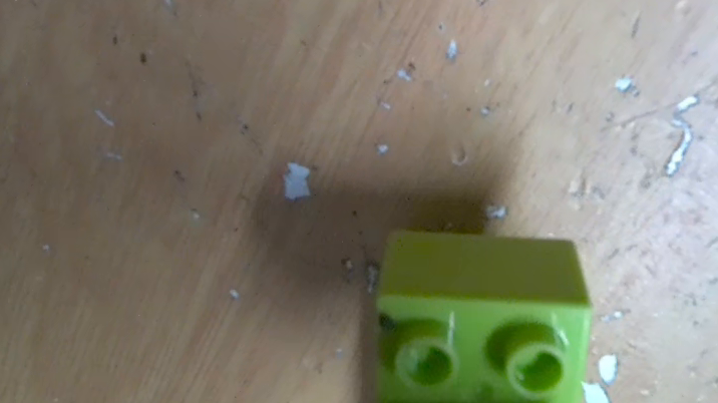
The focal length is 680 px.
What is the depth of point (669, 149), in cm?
12.6
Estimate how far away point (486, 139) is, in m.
0.12
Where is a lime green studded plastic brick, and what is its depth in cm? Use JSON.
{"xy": [478, 302], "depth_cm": 9.3}
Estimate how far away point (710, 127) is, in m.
0.12
